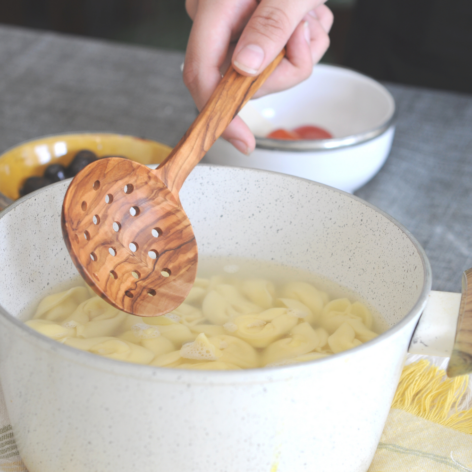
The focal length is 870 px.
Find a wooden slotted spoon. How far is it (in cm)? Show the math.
Pixel: (146, 213)
Endpoints: (96, 292), (282, 53)
Apparent size = sqrt((282 - 96)^2 + (292 - 53)^2) = 303 px
Real size ≈ 13.9 cm
Depth = focal length * real size / apparent size = 870 * 13.9 / 303 = 39.9 cm
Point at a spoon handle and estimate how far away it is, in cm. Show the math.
Pixel: (210, 124)
Endpoints: (164, 182), (282, 49)
Apparent size = sqrt((282 - 164)^2 + (182 - 49)^2) = 178 px
Real size ≈ 8.6 cm
Depth = focal length * real size / apparent size = 870 * 8.6 / 178 = 42.0 cm
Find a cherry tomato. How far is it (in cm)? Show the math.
Pixel: (312, 132)
Endpoints: (292, 130), (332, 135)
Apparent size = sqrt((332 - 292)^2 + (135 - 130)^2) = 40 px
Real size ≈ 2.7 cm
Depth = focal length * real size / apparent size = 870 * 2.7 / 40 = 58.7 cm
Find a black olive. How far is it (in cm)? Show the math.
Pixel: (34, 184)
Endpoints: (20, 190), (50, 179)
Apparent size = sqrt((50 - 20)^2 + (190 - 179)^2) = 32 px
Real size ≈ 2.0 cm
Depth = focal length * real size / apparent size = 870 * 2.0 / 32 = 54.4 cm
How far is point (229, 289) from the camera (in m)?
0.445
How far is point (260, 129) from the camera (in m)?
0.587
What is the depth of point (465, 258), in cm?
52.3
